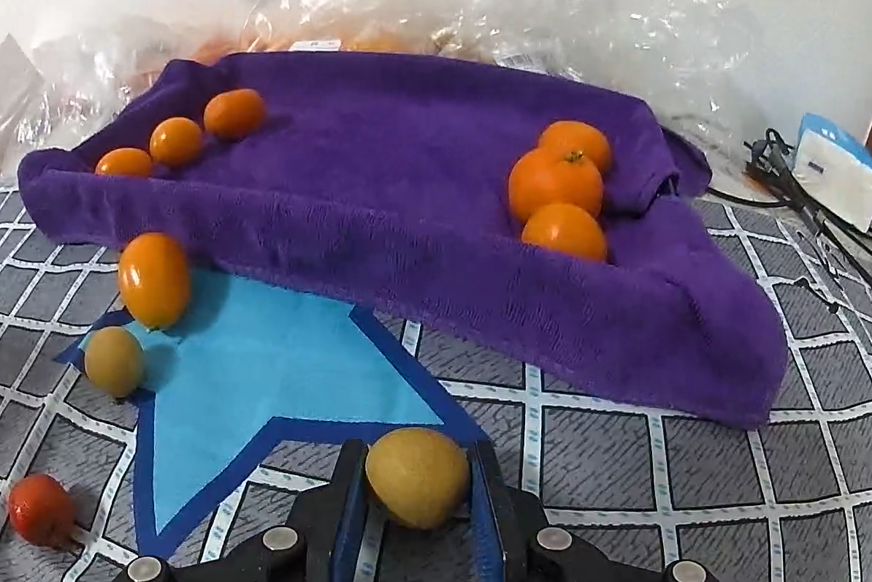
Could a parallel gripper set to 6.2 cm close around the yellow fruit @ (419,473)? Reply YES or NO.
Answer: YES
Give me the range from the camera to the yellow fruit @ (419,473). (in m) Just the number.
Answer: 0.102
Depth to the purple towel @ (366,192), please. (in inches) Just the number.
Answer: 8.1
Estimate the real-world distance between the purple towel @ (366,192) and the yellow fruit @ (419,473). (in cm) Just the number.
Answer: 14.8
